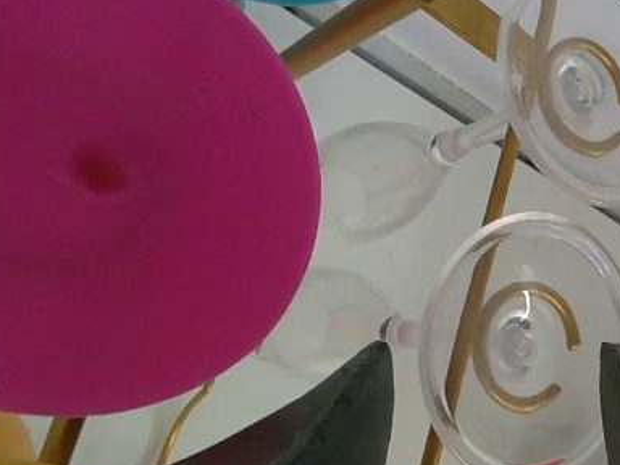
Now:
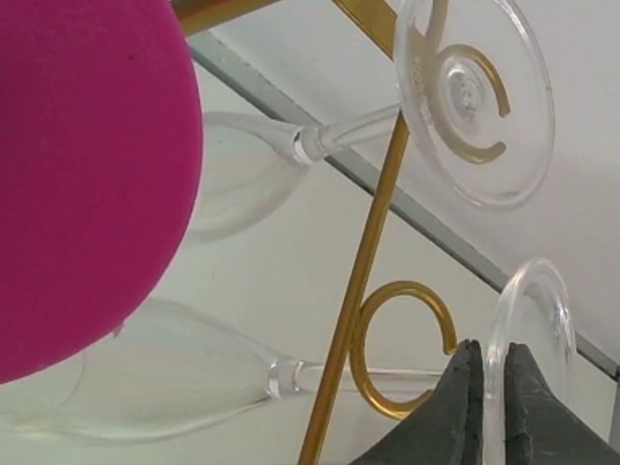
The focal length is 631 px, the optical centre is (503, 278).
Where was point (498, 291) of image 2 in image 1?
out of view
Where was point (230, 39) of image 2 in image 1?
[392, 34]
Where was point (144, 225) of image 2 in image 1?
[265, 263]
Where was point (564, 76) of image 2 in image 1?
out of view
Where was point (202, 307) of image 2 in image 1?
[384, 286]
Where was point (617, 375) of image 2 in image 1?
out of view
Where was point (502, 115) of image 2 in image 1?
out of view
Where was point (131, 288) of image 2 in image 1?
[259, 318]
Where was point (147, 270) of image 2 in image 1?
[271, 301]
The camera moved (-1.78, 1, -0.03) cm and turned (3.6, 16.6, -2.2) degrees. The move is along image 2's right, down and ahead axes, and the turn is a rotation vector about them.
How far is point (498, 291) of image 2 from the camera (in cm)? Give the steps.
Match in image 1: out of view, so can't triangulate
Depth by eye ≈ 79.3 cm
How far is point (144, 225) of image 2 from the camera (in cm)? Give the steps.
Match in image 1: (265, 263)
Lens distortion: small
With the camera's turn undone = (265, 263) rotated by (-3.6, -16.6, 2.2) degrees = (23, 289)
Parallax in x = 23 − 144 = -121 px
Pixels from centre = 23 − 503 = -480 px
Depth = (focal length × move right − pixels from centre × move ahead) / parallax = (631 × (-1.78) − (-480) × (-0.03)) / (-121) = (-1123.18 − 14.4) / (-121) = -1137.58 / (-121) = 9.4 cm
